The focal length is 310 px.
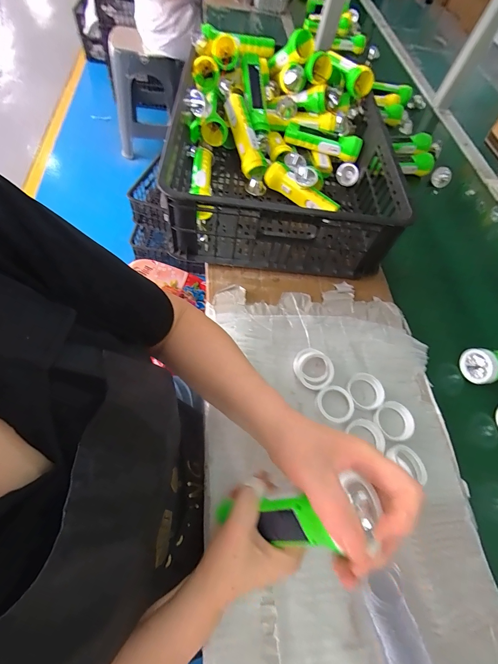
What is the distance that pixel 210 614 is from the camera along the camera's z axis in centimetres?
26.5

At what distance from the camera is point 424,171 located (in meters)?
0.690

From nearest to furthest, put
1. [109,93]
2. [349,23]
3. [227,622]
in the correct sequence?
[227,622], [349,23], [109,93]

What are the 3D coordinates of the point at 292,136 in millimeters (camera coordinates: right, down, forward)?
(87, -392, 623)

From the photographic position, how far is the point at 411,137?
73.3 cm

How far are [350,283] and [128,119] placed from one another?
3.953ft

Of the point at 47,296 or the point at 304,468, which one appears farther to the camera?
the point at 304,468

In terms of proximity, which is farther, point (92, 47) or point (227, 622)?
point (92, 47)

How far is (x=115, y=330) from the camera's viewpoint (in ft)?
0.869

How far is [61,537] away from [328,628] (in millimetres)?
311

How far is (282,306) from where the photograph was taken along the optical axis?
516mm

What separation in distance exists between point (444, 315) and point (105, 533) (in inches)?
36.02

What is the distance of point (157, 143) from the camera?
51.82 inches

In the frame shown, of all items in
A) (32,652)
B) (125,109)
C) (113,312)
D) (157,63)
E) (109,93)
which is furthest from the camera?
(109,93)

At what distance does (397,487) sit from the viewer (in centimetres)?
21.7

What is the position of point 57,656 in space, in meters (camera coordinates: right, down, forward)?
(-0.112, 0.190, 0.182)

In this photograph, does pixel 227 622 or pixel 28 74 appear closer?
pixel 227 622

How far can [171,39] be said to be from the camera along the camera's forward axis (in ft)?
3.163

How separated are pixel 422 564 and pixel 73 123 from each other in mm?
1896

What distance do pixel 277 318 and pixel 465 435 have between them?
350mm

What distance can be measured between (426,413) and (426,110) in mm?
834

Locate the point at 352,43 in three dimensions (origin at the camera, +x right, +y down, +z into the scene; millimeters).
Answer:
(283, -783, 843)

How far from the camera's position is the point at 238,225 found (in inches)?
22.75
